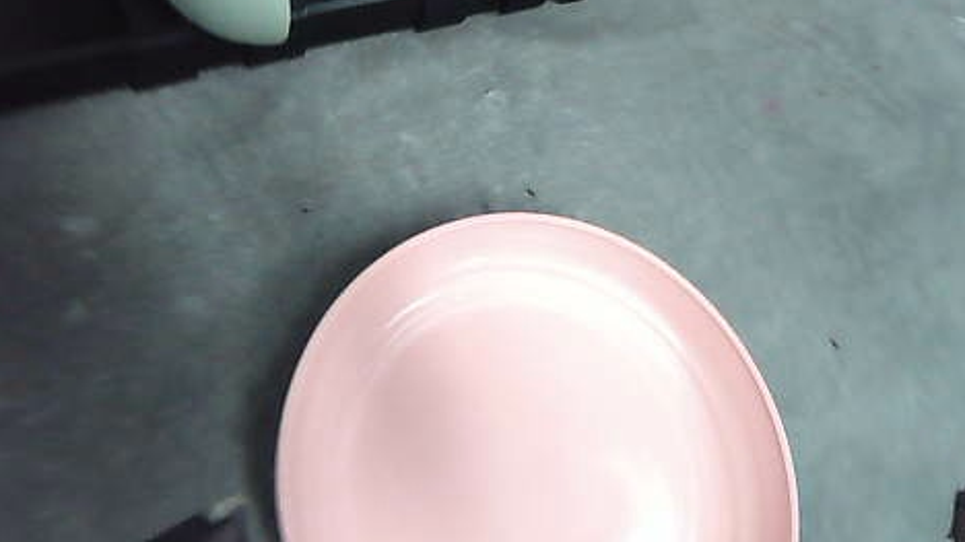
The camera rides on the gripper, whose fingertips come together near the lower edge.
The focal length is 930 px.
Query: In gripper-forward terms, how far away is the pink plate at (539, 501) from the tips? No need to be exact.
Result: 20 centimeters
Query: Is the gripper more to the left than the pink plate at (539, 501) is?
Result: nope
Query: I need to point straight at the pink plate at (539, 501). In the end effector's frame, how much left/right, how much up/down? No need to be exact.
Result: left: 3 centimeters / down: 12 centimeters
